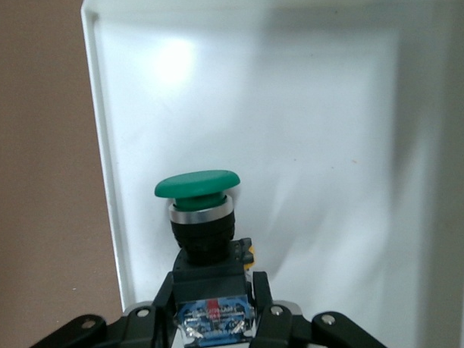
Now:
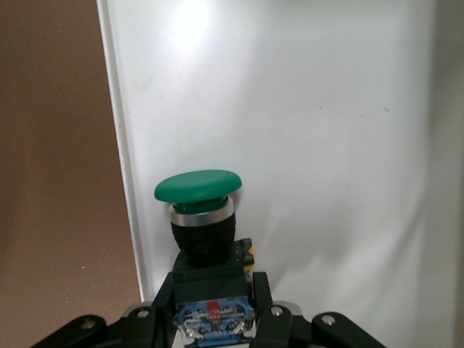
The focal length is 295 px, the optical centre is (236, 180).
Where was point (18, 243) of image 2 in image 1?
[10, 268]
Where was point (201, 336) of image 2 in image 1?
moved
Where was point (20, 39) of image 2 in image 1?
[16, 76]
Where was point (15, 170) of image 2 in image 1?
[9, 199]
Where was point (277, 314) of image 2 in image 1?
on the gripper
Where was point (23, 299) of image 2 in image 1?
[14, 320]
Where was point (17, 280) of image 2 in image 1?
[8, 302]
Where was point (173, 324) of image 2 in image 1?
on the gripper
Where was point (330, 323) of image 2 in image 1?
on the gripper
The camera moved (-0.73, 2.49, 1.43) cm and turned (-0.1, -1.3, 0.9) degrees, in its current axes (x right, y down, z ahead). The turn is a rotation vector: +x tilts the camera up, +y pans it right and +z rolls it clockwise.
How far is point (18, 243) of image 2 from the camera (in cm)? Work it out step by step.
Same point in image 1: (10, 268)
Lens distortion: small
With the camera's turn undone = (10, 268) rotated by (0.1, 1.3, -0.9) degrees = (22, 269)
Parallax in y = 269 - 243 = 26 px
Pixels from centre = 269 - 180 = 89 px
Depth = (focal length · move down - pixels from centre · move ahead) / parallax = (295 · 2.49 - 89 · 1.43) / 26 = (734.55 - 127.27) / 26 = 607.28 / 26 = 23.4 cm
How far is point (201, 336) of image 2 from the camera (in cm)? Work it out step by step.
Same point in image 1: it moved, so can't triangulate
Depth by eye ≈ 12.9 cm
